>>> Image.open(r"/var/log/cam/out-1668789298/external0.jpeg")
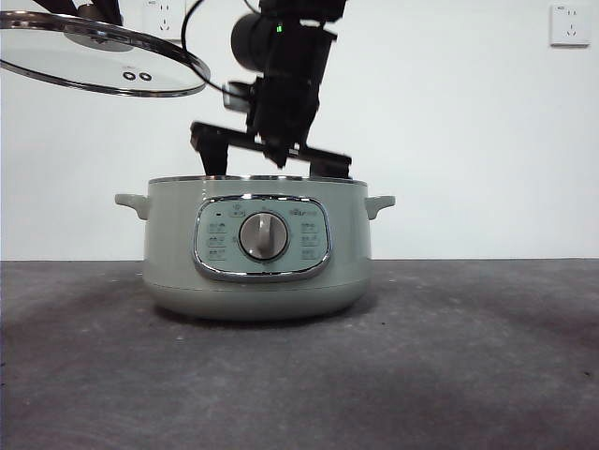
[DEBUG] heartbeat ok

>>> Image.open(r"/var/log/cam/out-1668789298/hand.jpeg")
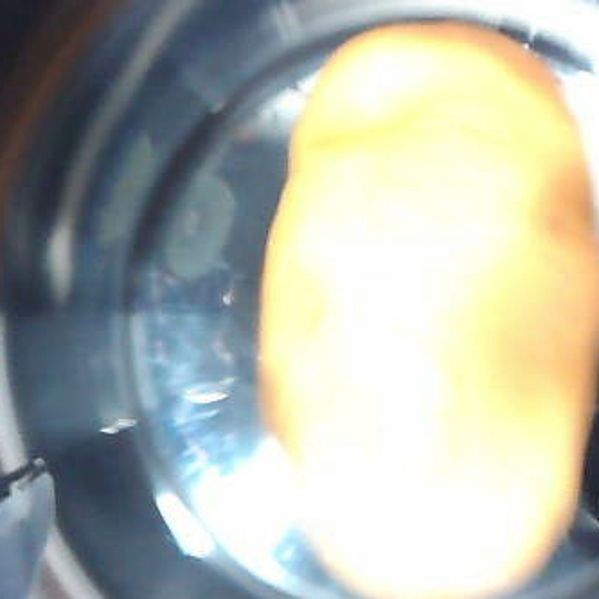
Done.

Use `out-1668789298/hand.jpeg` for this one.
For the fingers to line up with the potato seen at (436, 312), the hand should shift 1.2 cm to the right.
